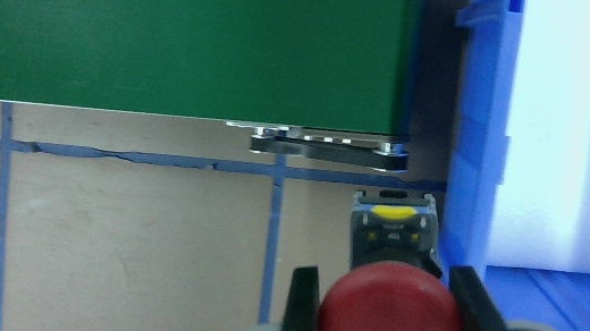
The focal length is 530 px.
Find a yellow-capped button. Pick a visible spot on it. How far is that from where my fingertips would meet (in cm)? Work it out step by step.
Where the fingertips would meet: at (383, 297), depth ≈ 16.0 cm
Yellow-capped button: at (389, 212), depth ≈ 17.6 cm
Ahead = object depth - fingertip depth = 17.6 - 16.0 = 1.6 cm
Right of the fingertips ≈ 0.3 cm
Down from the fingertips ≈ -2.3 cm
Distance = √(ahead² + right² + down²) = √(1.6² + 0.3² + (-2.3)²) = 2.8 cm
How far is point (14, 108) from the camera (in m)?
0.454
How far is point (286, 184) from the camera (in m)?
0.462
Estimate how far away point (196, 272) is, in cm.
47.0
